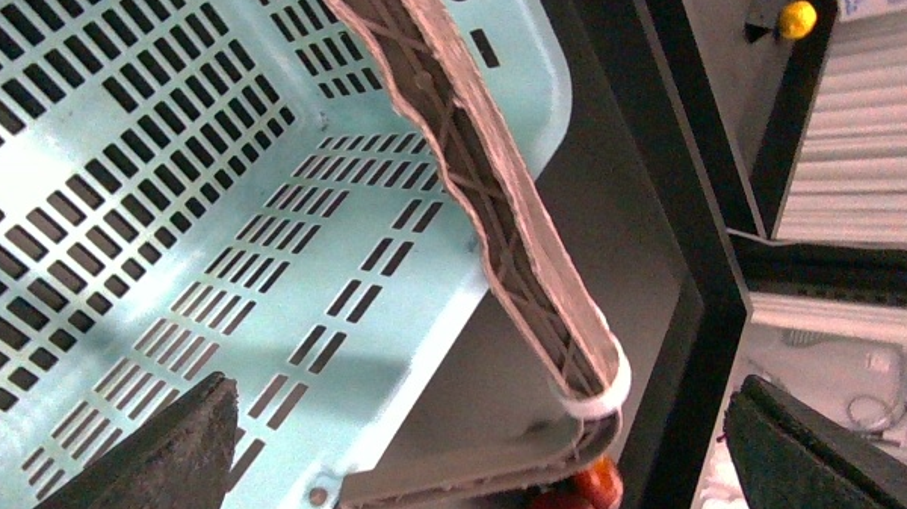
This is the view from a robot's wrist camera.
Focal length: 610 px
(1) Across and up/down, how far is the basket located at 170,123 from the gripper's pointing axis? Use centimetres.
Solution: It's 17 cm left and 4 cm down in the gripper's frame.
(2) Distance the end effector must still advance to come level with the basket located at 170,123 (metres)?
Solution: About 0.30 m.
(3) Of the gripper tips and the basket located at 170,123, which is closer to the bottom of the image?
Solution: The gripper tips are nearer the bottom of the image than the basket located at 170,123.
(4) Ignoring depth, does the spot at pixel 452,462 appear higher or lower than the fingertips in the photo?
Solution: In the photo, the spot at pixel 452,462 appears lower than the fingertips.
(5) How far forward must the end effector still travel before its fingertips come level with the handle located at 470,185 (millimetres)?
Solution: About 45 mm, forward only.
